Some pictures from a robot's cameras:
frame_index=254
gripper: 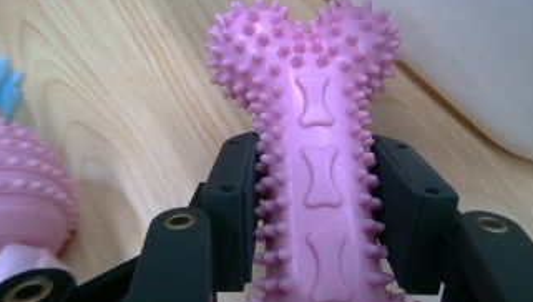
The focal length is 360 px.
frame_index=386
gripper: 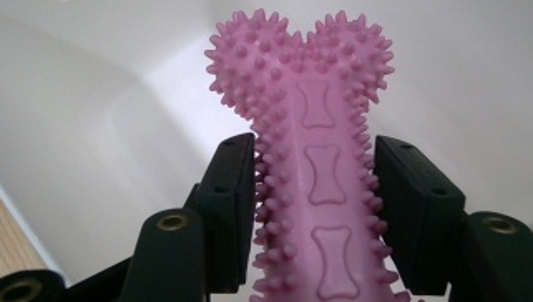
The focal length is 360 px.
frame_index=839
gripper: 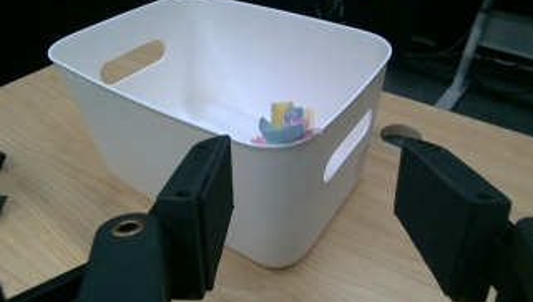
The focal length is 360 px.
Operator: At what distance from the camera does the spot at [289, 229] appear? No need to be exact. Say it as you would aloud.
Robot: twenty-six centimetres
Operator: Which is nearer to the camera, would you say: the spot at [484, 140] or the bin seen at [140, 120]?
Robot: the bin seen at [140, 120]
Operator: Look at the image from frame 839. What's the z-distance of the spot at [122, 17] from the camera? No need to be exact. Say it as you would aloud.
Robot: thirty-six centimetres
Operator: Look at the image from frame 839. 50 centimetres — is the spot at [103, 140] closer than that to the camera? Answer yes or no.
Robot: yes
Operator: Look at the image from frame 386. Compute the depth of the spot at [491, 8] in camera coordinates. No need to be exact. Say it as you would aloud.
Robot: fourteen centimetres
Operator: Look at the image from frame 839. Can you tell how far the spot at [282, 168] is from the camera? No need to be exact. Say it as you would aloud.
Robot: twenty-one centimetres
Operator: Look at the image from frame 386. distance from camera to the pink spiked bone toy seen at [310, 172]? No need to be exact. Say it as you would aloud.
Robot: nine centimetres
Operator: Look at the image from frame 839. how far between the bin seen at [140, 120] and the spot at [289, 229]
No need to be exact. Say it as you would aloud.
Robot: thirteen centimetres
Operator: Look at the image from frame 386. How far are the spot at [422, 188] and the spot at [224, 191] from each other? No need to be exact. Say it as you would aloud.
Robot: four centimetres
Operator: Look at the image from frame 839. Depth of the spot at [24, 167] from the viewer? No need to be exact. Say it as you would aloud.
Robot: forty-three centimetres
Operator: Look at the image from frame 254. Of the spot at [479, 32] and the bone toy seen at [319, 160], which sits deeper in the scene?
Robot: the spot at [479, 32]
